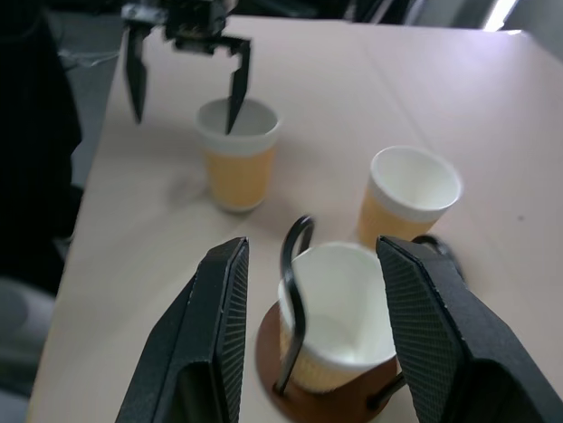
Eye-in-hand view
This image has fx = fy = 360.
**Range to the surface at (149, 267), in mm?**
About 293 millimetres

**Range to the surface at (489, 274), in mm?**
About 333 millimetres

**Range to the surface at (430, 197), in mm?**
About 310 millimetres

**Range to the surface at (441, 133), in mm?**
About 474 millimetres

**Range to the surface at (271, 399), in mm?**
About 235 millimetres

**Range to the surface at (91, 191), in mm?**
About 333 millimetres

